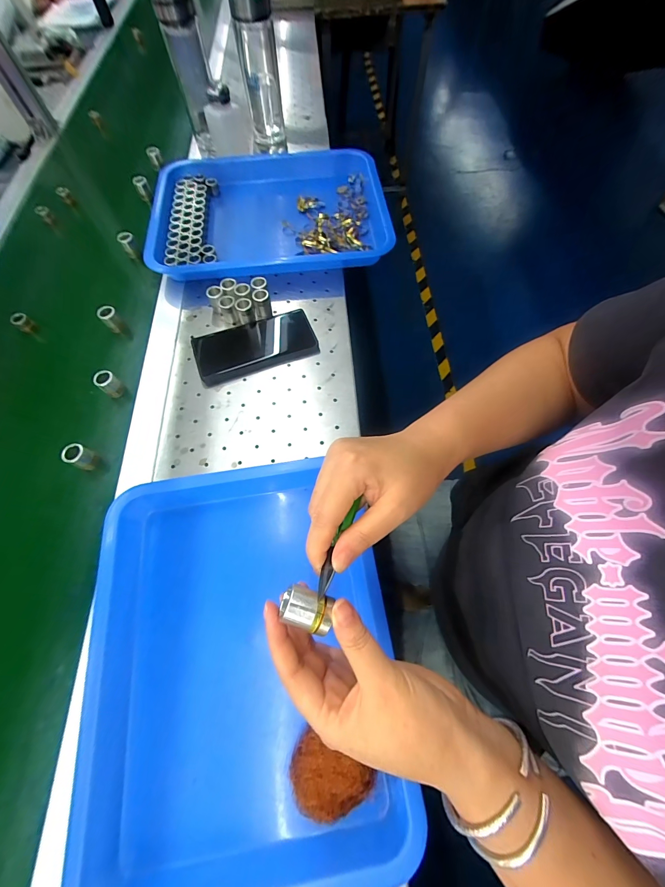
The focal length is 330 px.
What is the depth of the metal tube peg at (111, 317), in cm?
48.1
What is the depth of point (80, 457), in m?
0.384
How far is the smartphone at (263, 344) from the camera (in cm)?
46.1
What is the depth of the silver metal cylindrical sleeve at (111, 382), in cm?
43.4
